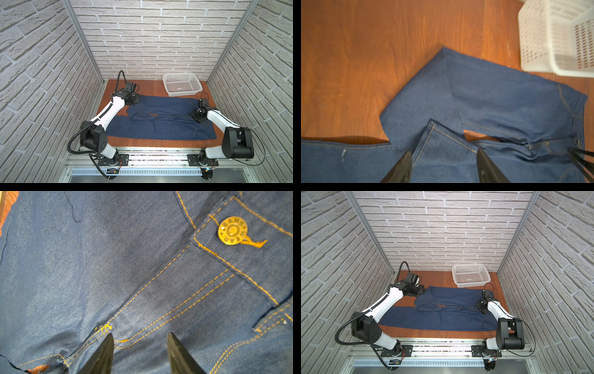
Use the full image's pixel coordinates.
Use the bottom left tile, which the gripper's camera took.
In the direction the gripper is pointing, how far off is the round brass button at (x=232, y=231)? 2.4 cm
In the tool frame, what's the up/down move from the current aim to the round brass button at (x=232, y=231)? Up 8.4 cm
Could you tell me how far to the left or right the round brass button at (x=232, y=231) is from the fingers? Right 7.2 cm
